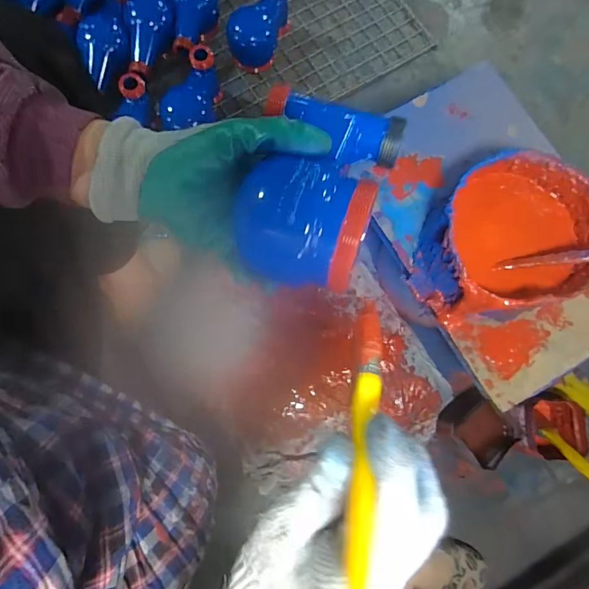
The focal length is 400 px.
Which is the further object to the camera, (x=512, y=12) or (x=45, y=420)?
(x=512, y=12)

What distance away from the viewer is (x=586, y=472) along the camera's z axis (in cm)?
54.1

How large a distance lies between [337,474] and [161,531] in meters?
0.274

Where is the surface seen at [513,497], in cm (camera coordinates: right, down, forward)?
(35.6, 32.9, 65.2)

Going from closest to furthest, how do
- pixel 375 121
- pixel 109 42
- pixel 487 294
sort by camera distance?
pixel 375 121 < pixel 487 294 < pixel 109 42

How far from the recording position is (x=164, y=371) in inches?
25.26

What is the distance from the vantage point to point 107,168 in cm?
26.9

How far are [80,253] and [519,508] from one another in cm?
73.0

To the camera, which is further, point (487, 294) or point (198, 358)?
point (198, 358)

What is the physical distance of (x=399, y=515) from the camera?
17.9cm

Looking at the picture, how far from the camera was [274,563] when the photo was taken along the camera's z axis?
0.668ft

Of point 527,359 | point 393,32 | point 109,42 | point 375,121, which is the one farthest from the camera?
point 393,32

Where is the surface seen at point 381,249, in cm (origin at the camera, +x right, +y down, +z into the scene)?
(14.7, -7.6, 67.6)

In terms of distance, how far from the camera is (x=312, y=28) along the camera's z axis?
0.842m

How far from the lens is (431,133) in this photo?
52.4 centimetres

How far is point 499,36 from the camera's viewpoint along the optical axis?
0.825 metres

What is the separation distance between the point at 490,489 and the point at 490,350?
1.102 ft

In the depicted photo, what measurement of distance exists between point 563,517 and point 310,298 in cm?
53.4

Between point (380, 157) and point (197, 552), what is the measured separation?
1.295 ft

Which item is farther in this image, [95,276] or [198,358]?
[198,358]

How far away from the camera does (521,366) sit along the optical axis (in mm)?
455

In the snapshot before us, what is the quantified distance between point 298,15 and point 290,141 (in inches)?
29.76

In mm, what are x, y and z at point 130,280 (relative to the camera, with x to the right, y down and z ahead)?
(-258, -23, 641)
